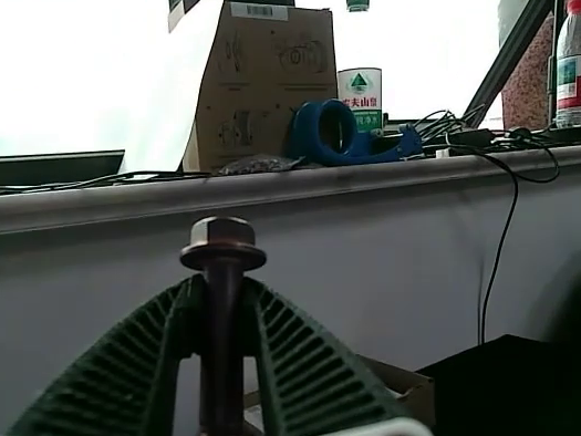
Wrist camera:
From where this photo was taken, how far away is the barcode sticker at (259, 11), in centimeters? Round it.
The camera is 52 cm from the barcode sticker at (259, 11).
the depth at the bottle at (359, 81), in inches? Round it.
Approximately 24 in.
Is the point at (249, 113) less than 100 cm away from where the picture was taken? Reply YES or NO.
YES
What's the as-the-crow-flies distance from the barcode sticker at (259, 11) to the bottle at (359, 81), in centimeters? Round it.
Looks like 15 cm.
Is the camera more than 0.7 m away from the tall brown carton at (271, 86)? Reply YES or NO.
NO
